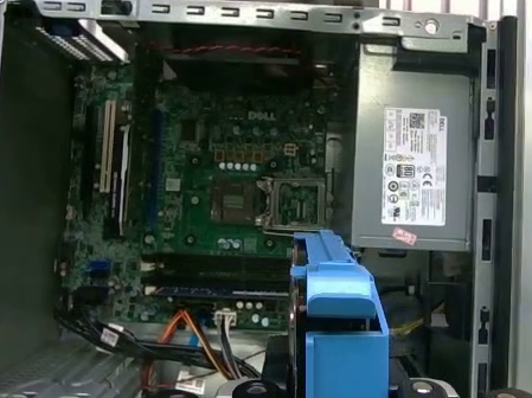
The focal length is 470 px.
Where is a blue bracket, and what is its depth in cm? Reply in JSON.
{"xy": [346, 360], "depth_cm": 11.6}
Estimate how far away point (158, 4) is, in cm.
29.6
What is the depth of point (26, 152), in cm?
35.8
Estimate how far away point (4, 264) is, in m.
0.325
